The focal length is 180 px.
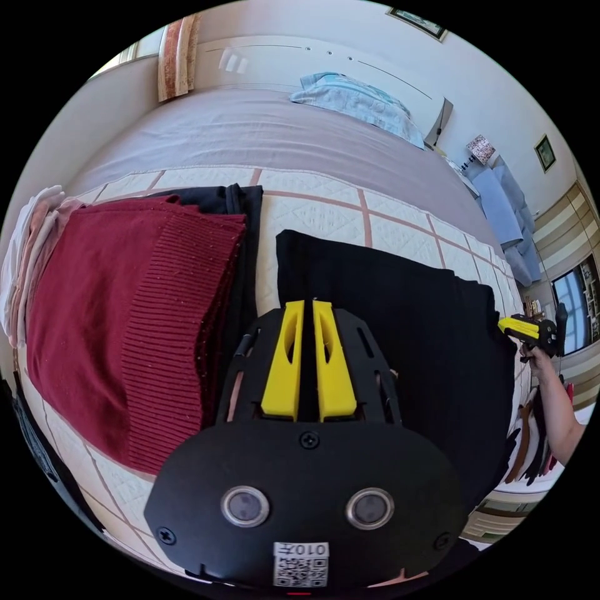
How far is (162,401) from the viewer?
0.10 meters

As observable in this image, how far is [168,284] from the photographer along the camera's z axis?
0.437 feet

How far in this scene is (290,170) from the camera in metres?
0.30

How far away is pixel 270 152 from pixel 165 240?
0.37 meters

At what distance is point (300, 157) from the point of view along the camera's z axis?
0.36m

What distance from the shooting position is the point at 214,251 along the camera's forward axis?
17.1cm

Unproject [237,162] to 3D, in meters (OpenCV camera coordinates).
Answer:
(-0.141, -0.311, 0.293)

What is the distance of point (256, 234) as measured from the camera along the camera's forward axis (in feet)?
0.75

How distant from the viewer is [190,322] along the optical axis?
0.402 feet

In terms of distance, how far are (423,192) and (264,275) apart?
663mm

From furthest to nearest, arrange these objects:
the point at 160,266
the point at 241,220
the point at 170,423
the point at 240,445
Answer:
the point at 241,220, the point at 160,266, the point at 170,423, the point at 240,445

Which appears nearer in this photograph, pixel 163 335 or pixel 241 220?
pixel 163 335

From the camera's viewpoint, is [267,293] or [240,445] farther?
[267,293]

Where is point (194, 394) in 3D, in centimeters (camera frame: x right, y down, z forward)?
(-8.0, 6.7, 10.8)

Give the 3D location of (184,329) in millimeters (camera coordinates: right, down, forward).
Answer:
(-92, 19, 119)

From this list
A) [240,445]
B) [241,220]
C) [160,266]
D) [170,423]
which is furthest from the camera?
[241,220]

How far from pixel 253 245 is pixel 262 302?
3.10 inches

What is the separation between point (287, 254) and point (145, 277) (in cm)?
17.1

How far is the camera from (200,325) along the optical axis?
12.4 cm

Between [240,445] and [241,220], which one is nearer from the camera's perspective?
[240,445]

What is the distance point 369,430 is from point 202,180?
0.41 m

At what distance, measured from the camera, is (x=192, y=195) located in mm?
207

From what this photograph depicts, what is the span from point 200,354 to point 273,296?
0.11 metres
